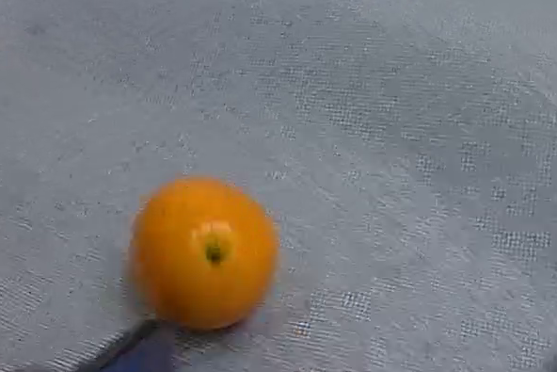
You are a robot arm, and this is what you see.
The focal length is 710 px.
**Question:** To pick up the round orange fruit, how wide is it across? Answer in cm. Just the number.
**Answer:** 3.1

